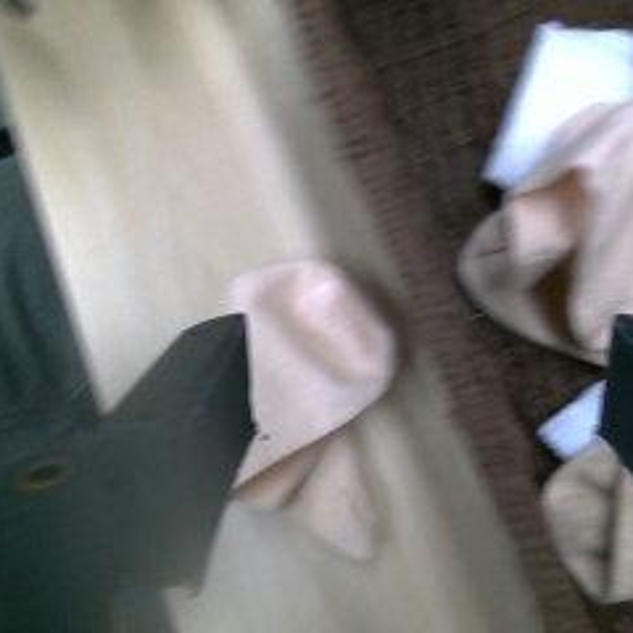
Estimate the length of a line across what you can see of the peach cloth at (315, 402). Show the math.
True size ≈ 12.5 cm
Edge pixels: (310, 261), (320, 535)
Size in pixels = sqrt((320 - 310)^2 + (535 - 261)^2) = 274 px
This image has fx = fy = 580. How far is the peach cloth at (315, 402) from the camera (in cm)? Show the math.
Depth = focal length * true size / size in pixels = 580 * 12.5 / 274 = 26.5 cm
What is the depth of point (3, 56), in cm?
31.0
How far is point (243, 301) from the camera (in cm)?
27.3
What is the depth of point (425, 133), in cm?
27.0
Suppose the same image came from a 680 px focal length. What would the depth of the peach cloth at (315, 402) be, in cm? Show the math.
Depth = focal length * true size / size in pixels = 680 * 12.5 / 274 = 31.0 cm
